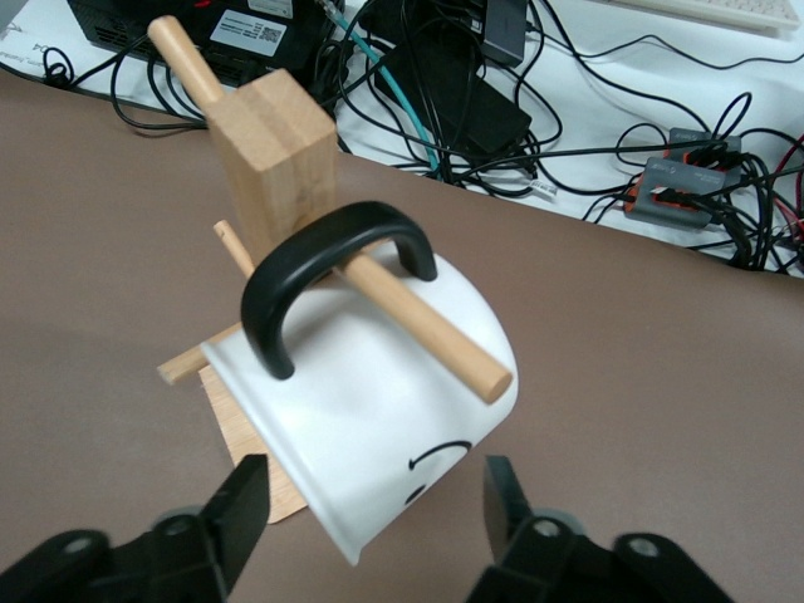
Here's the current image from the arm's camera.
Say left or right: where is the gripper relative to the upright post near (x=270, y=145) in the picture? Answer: right
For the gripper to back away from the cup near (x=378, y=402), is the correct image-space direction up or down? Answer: down
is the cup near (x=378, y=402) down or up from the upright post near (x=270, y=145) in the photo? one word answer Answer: down
